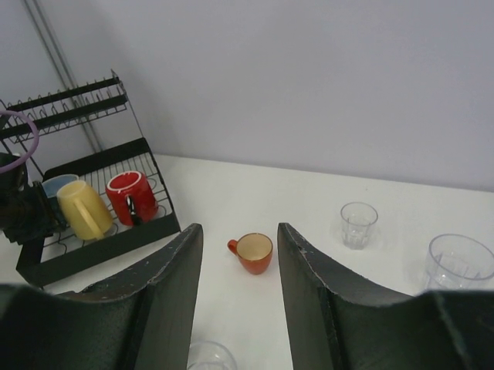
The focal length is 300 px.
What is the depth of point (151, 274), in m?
0.083
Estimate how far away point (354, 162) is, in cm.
72.9
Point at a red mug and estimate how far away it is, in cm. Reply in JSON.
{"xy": [129, 192], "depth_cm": 58.6}
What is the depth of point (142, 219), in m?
0.615
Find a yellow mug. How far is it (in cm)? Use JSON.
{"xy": [82, 207], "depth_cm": 56.6}
